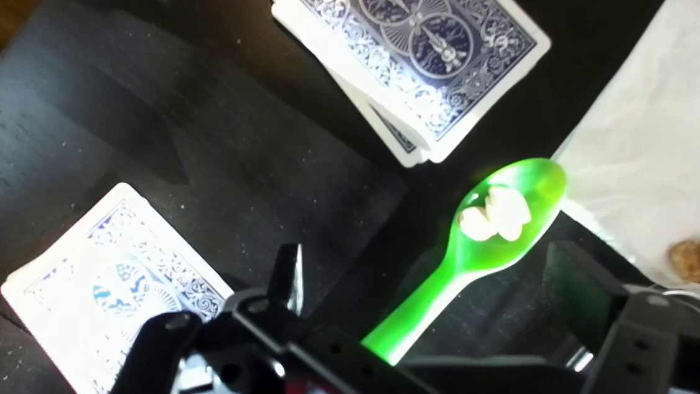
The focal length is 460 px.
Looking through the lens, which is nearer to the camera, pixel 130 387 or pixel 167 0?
pixel 130 387

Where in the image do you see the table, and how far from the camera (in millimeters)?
(219, 164), 181 millimeters

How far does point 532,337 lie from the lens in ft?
0.63

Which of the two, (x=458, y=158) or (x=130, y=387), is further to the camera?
(x=458, y=158)

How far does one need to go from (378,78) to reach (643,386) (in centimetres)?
13.1

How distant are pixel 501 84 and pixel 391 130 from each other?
0.05m

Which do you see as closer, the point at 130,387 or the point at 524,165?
the point at 130,387

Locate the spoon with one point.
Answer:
[462, 265]

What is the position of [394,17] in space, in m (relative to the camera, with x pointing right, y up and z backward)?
(0.017, 0.069, -0.176)

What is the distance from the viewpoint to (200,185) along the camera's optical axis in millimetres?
181

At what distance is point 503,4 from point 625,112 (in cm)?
6.7

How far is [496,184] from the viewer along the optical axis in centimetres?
17.9

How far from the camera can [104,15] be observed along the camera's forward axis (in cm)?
17.5

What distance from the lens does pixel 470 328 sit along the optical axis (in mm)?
191

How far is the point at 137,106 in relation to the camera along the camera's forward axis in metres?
0.18

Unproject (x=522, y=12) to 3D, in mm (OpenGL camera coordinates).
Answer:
(66, 71, -178)

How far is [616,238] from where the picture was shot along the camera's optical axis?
191 millimetres

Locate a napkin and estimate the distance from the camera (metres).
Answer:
(674, 114), 0.189 metres

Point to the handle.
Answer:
(409, 321)

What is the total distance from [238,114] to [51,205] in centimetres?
8.2

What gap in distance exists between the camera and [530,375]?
0.302ft
